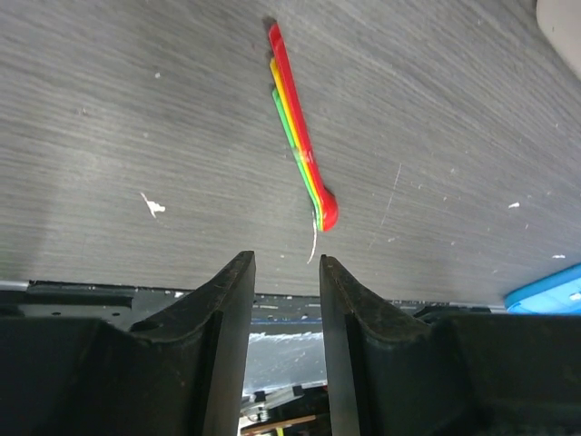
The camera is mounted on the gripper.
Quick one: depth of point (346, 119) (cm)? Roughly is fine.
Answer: approx. 17 cm
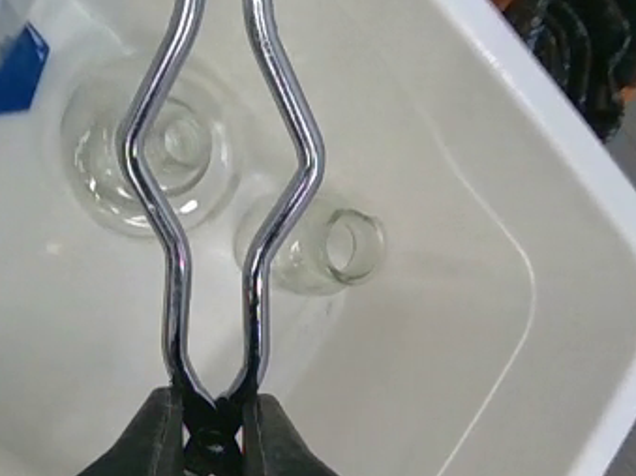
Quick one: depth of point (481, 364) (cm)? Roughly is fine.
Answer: approx. 30 cm
